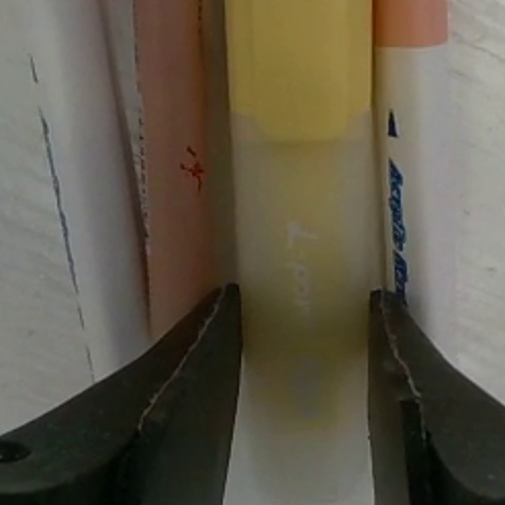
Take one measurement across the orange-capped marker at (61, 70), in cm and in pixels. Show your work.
True span ≈ 1.2 cm
Endpoints: (34, 76), (108, 62)
Span in the image = √((108 − 34)² + (76 − 62)²) = 75 px
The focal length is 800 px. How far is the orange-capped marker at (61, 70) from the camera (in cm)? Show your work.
Depth = focal length × true span / span in the image = 800 × 1.2 / 75 = 12.8 cm
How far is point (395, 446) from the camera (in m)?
0.090
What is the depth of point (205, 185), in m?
0.139
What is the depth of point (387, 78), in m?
0.134
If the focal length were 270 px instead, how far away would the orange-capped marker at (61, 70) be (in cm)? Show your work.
Depth = focal length × true span / span in the image = 270 × 1.2 / 75 = 4.3 cm
